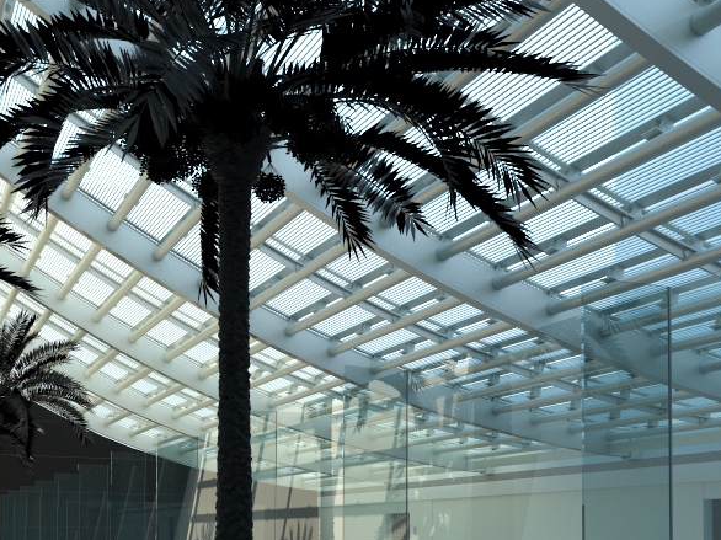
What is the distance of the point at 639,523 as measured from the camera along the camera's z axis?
5.10 m

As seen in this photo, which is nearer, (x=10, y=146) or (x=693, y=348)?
(x=693, y=348)

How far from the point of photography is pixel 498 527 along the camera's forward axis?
21.5 feet

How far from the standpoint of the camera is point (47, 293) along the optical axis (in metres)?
25.1

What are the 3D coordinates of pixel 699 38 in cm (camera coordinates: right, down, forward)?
(285, -189, 980)

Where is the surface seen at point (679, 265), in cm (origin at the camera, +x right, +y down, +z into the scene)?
(387, -3, 1351)

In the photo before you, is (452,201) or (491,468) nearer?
(491,468)

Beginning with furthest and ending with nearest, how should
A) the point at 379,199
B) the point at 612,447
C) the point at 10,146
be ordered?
the point at 10,146, the point at 379,199, the point at 612,447

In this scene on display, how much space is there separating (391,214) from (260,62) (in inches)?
107

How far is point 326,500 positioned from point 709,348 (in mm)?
4686

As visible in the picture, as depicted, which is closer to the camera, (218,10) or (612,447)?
(612,447)

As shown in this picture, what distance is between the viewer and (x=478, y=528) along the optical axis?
267 inches

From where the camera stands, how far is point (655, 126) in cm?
1165

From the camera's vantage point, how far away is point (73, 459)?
36.7m

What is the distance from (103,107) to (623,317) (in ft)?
15.8

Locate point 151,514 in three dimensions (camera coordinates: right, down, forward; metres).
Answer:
(-2.97, 3.44, 14.86)

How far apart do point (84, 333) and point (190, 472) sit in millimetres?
14875

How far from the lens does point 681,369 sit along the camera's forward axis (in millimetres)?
5291

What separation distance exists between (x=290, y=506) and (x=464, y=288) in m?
6.30

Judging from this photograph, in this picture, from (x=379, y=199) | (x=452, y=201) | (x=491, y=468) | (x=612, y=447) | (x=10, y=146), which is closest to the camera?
(x=612, y=447)

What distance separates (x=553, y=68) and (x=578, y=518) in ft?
10.6

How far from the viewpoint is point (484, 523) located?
6728 millimetres

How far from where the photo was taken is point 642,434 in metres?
5.21
